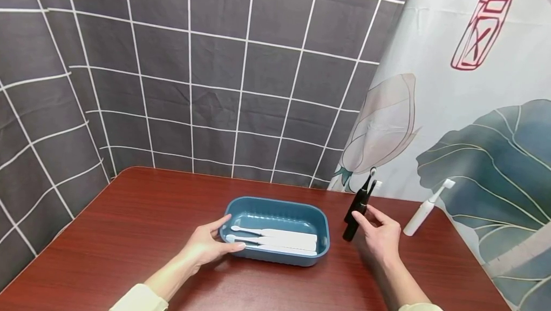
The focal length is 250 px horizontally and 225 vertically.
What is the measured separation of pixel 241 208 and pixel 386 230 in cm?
33.6

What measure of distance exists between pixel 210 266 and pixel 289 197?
0.31 meters

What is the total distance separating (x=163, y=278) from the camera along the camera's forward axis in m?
0.39

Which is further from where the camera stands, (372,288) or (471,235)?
(471,235)

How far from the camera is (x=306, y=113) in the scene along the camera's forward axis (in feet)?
2.19

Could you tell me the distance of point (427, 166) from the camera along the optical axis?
74.5cm

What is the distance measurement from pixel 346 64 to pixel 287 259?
0.49 metres

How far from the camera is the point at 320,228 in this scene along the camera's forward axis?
0.61m

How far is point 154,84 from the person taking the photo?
624mm

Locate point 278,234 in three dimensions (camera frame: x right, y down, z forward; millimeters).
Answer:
(7, 213, 612)

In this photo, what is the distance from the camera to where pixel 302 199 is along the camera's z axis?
0.75 meters

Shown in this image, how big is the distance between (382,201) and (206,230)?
552mm

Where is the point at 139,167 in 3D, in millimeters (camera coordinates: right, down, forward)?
(-421, 43, 769)

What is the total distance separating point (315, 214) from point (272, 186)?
0.20 m

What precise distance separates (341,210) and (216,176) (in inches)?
15.47

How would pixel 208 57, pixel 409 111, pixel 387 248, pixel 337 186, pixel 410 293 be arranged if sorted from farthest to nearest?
1. pixel 337 186
2. pixel 409 111
3. pixel 208 57
4. pixel 387 248
5. pixel 410 293

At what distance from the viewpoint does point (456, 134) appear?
692mm

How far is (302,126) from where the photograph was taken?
0.69 meters

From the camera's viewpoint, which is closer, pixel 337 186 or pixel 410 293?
pixel 410 293

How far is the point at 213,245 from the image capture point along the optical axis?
0.47 m

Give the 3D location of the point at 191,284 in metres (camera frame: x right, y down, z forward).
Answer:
(-0.171, 0.291, 0.501)

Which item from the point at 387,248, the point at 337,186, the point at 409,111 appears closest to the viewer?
the point at 387,248
